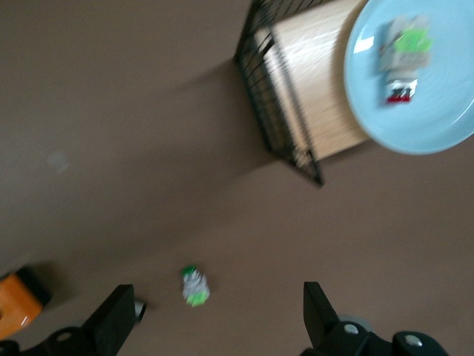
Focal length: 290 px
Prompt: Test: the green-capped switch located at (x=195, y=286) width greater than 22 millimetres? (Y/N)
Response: Y

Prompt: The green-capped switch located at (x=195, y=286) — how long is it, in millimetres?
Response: 71 millimetres

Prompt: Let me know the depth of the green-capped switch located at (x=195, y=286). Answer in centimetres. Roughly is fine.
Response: 50 centimetres

